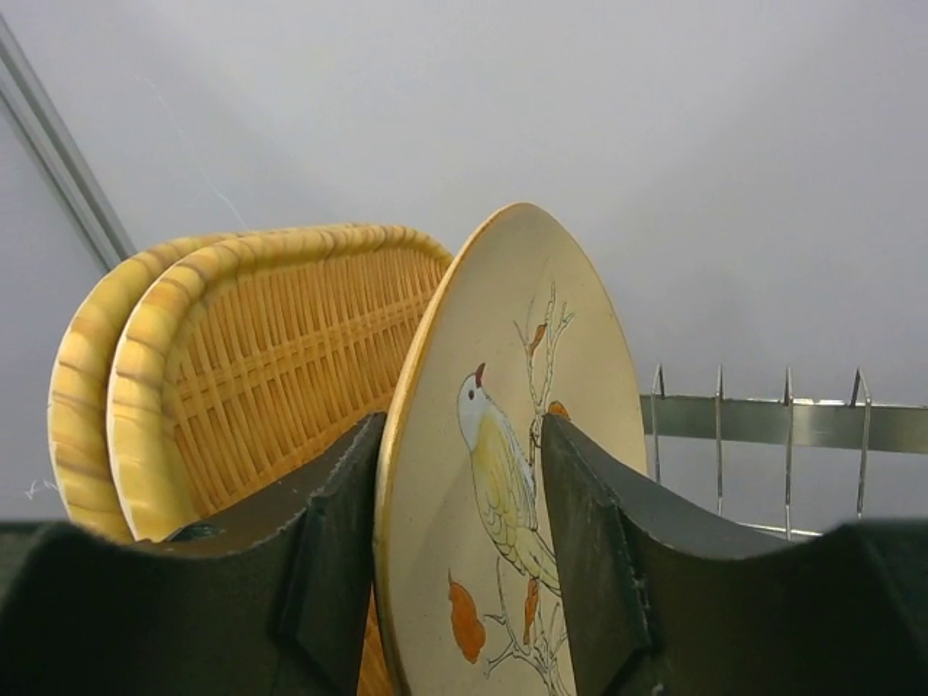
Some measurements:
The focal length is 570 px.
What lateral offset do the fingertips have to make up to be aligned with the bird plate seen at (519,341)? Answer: 1.7 cm right
